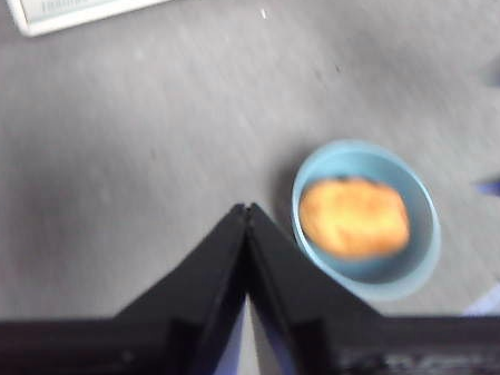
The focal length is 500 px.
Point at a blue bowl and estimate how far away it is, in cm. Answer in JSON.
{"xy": [394, 276], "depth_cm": 40.6}
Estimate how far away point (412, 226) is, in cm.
43.0
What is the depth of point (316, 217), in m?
0.407
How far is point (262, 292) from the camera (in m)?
0.098
